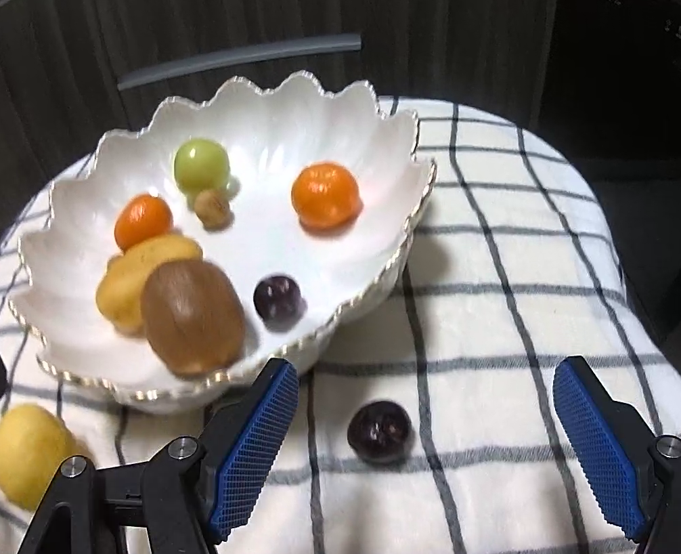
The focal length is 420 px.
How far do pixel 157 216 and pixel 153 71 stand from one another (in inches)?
29.59

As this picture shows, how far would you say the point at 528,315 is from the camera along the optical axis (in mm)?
226

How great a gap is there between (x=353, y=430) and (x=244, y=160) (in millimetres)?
248

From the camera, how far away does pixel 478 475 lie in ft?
0.565

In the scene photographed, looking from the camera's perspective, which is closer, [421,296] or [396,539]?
[396,539]

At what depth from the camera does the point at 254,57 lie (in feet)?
2.588

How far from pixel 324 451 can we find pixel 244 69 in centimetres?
84.1

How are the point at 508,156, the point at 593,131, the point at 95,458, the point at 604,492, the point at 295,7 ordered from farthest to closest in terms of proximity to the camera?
the point at 295,7 > the point at 593,131 > the point at 508,156 > the point at 95,458 > the point at 604,492

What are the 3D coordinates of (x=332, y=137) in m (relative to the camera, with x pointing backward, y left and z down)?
(-0.319, 0.009, -0.110)

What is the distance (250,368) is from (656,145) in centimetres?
57.2

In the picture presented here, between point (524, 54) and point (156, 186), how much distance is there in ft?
2.619

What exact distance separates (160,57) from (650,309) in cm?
106.9

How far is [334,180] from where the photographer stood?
26.3 cm

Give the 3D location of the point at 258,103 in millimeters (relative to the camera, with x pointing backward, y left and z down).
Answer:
(-335, 76, -147)

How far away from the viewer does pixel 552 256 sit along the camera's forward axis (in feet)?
0.825

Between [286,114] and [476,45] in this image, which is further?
[476,45]

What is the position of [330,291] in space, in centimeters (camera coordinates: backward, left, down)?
(-24.6, 0.6, 0.9)

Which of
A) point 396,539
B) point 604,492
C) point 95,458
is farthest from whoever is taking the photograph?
point 95,458

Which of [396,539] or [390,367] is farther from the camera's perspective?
[390,367]

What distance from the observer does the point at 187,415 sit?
8.50 inches

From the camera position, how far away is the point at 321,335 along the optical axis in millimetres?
161

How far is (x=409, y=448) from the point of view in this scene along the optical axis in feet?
0.618

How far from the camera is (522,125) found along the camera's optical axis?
888 mm
